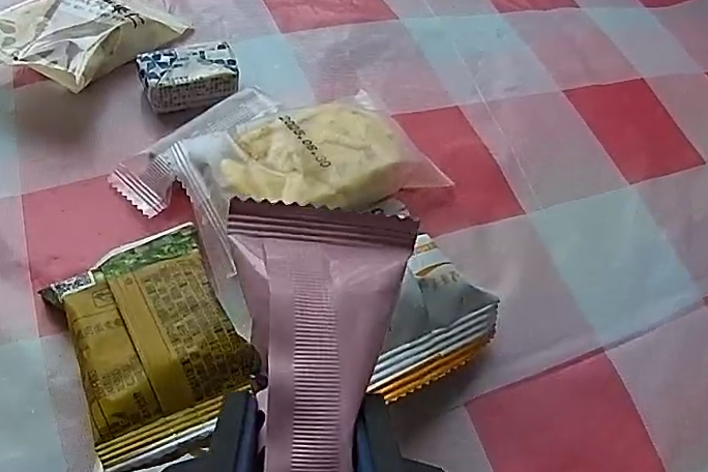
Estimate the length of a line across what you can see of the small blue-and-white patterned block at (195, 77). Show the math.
True size ~ 3.5 cm
Endpoints: (143, 85), (238, 71)
Apparent size = sqrt((238 - 143)**2 + (85 - 71)**2) = 96 px
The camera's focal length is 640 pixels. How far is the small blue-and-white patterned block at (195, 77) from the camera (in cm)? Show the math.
Depth = focal length * true size / apparent size = 640 * 3.5 / 96 = 23.3 cm
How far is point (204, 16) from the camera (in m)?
0.261
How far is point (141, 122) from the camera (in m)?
0.225
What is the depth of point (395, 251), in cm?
12.8
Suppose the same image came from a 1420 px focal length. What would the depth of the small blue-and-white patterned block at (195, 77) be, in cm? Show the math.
Depth = focal length * true size / apparent size = 1420 * 3.5 / 96 = 51.8 cm
